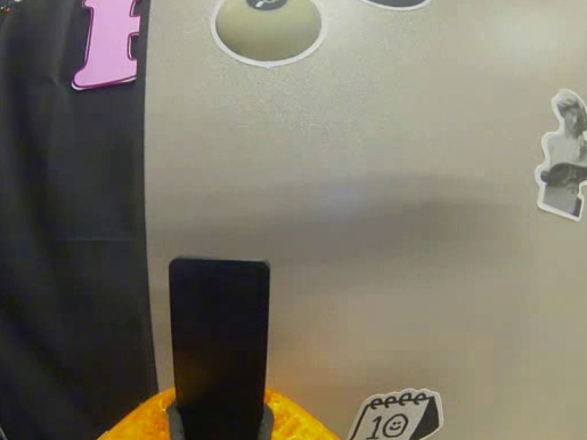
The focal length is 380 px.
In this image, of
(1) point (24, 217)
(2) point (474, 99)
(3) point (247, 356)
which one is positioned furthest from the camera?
(1) point (24, 217)

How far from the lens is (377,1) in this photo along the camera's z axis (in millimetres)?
124

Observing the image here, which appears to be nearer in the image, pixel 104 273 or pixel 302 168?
pixel 302 168

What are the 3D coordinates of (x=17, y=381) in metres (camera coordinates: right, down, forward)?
(-0.723, 0.498, 0.679)

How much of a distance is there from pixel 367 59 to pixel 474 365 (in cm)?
14.6

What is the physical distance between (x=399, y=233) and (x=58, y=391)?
1.003 meters

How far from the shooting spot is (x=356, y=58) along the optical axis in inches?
4.98

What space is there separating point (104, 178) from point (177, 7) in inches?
28.59

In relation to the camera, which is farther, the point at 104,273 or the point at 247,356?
the point at 104,273

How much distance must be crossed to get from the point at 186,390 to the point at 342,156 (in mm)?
104

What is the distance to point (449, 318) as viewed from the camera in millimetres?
131

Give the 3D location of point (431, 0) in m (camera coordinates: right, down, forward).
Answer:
(0.066, -0.106, 0.123)

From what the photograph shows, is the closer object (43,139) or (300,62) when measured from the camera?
(300,62)

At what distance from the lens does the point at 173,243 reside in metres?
0.131

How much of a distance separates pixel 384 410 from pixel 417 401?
15mm

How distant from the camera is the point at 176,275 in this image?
0.308 ft

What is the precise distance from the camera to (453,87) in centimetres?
12.5

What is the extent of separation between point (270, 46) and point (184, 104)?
1.71 inches

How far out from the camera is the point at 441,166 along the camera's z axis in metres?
0.128

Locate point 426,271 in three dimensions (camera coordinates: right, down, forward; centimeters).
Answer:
(5.1, 2.1, 13.0)

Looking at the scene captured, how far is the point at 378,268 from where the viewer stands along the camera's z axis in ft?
0.430

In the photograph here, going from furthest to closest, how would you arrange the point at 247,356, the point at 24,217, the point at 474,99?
the point at 24,217 → the point at 474,99 → the point at 247,356

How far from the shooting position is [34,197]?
71.9 cm
